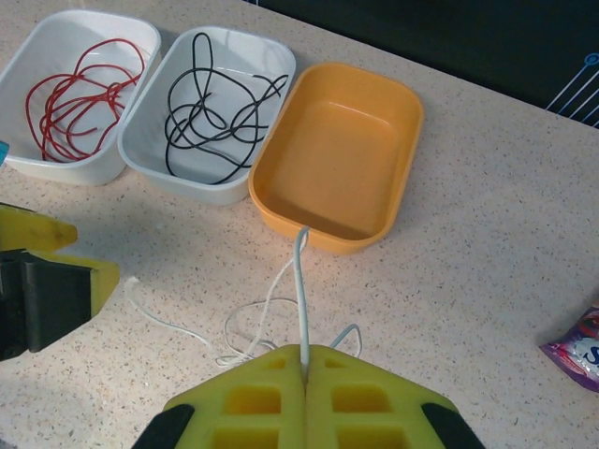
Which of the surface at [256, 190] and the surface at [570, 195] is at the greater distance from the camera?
The surface at [570, 195], it's more distant.
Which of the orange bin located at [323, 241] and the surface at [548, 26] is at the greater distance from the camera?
The surface at [548, 26], it's more distant.
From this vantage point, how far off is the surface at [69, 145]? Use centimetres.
The camera is 46.8 cm from the surface at [69, 145].
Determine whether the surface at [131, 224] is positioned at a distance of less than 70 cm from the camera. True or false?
true
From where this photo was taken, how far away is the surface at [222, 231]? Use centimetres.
43.7 cm.
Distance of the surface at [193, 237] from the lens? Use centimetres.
I'd estimate 43.2 cm.
